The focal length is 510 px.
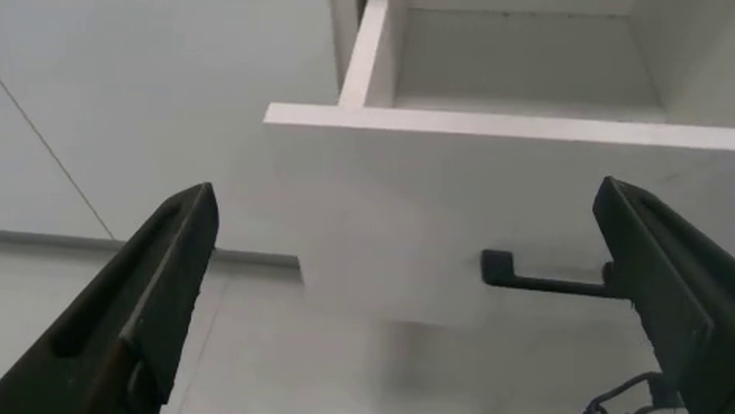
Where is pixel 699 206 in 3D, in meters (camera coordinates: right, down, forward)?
(0.178, 0.000, 0.276)

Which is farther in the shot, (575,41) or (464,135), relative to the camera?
(575,41)

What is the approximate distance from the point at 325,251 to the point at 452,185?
0.106 meters

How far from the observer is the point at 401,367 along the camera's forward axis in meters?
0.686

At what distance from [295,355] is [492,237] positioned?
46.9 cm

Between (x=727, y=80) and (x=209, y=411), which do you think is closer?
(x=727, y=80)

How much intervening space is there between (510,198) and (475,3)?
17.30 inches

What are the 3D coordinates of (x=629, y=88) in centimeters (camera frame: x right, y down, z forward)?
(27.9, -12.7, 55.4)

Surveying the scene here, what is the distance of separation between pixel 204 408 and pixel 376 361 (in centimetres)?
23.5

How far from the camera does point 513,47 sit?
0.606 metres

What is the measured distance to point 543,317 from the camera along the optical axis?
1.239 feet

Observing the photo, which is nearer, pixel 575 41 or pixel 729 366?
pixel 729 366

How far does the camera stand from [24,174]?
65.0cm

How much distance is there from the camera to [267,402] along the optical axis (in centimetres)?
67.0

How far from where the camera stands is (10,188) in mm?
675

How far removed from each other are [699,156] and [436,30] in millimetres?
427

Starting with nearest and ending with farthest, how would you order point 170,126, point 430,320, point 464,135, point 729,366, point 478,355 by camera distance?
point 729,366
point 464,135
point 430,320
point 170,126
point 478,355

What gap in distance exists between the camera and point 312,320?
746 mm

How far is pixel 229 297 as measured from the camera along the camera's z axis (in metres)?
0.772

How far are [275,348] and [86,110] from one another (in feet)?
1.255

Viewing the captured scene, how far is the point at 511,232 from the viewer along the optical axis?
1.020 ft

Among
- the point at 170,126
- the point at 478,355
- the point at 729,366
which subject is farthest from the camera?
the point at 478,355

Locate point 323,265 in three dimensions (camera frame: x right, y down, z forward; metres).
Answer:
(-0.032, 0.041, 0.362)
